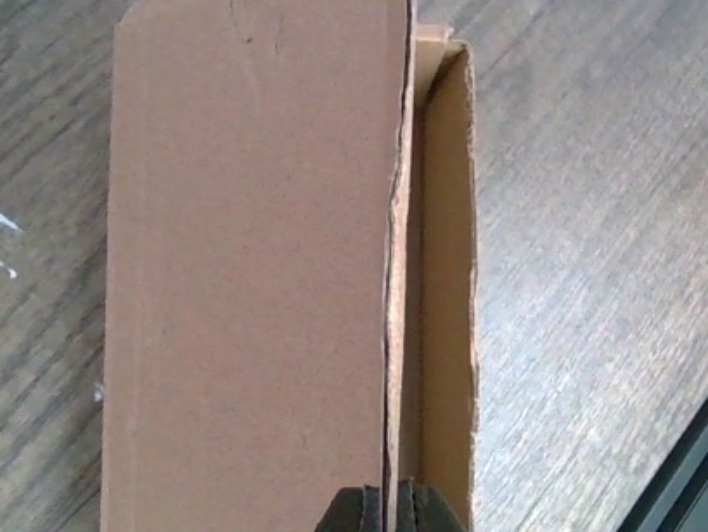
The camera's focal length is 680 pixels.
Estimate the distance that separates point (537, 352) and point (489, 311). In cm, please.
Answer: 2.8 cm.
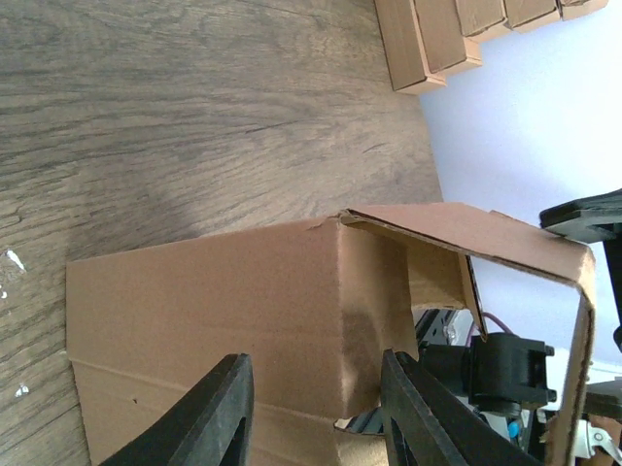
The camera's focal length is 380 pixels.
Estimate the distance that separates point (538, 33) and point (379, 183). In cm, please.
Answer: 34.4 cm.
